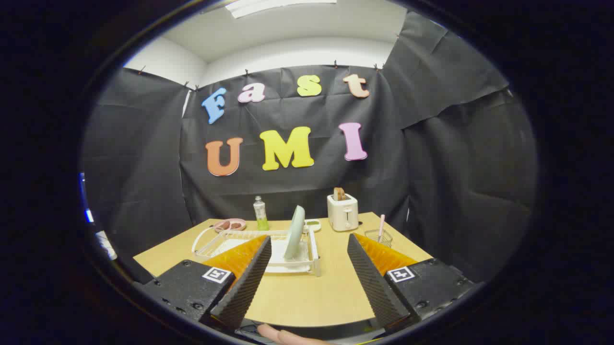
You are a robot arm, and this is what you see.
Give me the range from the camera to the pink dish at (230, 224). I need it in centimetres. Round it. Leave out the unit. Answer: 82
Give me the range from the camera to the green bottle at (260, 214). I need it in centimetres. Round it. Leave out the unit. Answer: 77
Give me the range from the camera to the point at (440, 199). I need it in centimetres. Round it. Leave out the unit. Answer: 67
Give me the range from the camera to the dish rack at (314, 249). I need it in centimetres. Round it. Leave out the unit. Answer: 40
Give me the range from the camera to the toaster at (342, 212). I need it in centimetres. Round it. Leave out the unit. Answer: 70
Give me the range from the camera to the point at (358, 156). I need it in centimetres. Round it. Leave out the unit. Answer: 107
